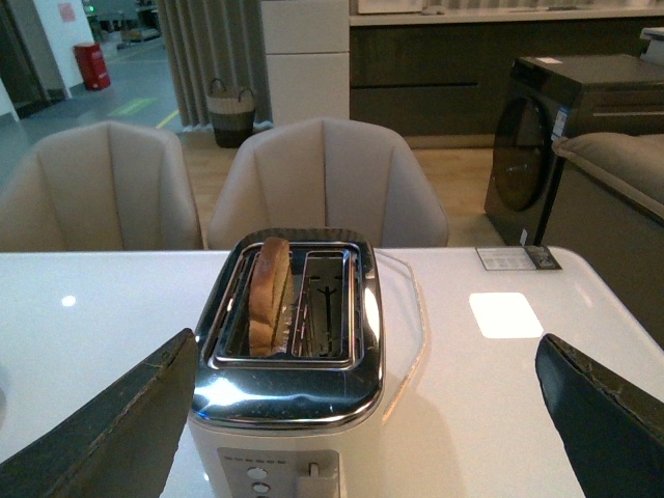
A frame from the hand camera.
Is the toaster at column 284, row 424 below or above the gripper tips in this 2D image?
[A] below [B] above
[A] below
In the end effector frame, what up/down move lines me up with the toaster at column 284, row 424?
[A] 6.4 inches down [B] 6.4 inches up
[A] 6.4 inches down
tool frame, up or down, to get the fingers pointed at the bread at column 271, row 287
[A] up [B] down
[B] down
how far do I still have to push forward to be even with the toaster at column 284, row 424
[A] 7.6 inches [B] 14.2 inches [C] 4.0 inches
[C] 4.0 inches
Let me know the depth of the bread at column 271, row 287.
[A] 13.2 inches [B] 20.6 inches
[A] 13.2 inches
